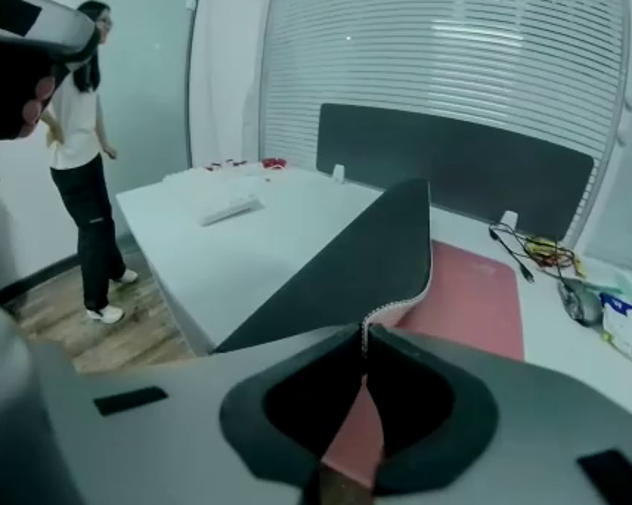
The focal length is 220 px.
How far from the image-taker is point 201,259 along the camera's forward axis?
351 millimetres

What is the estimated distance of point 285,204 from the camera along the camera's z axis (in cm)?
53.6

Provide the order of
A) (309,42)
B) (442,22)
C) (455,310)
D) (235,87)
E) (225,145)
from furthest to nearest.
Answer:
(225,145), (235,87), (309,42), (442,22), (455,310)

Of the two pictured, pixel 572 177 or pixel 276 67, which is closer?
pixel 572 177

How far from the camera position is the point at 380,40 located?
17.95 inches

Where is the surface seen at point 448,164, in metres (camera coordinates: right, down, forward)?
(0.332, -0.220, 0.471)

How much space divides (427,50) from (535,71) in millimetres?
291

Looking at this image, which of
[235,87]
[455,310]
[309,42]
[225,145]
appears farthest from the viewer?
[225,145]

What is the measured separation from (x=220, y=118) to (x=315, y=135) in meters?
1.483

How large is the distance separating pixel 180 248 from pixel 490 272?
53.0 centimetres

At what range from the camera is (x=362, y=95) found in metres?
0.571

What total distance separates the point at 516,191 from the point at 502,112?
205 mm

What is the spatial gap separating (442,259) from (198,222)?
46.8cm

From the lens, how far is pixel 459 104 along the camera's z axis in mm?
412

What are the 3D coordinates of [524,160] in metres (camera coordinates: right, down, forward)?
(0.475, -0.201, 0.341)

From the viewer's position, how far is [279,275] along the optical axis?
0.327 metres

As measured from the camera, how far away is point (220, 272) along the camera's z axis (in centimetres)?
32.8

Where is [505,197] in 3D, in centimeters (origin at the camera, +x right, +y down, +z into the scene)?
(46.0, -12.4, 40.8)

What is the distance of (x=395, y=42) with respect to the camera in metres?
0.434

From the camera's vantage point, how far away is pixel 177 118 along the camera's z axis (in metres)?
1.343

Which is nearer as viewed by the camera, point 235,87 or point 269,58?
point 269,58

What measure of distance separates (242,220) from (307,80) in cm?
59.4

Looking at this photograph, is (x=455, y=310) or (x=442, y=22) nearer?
(x=455, y=310)
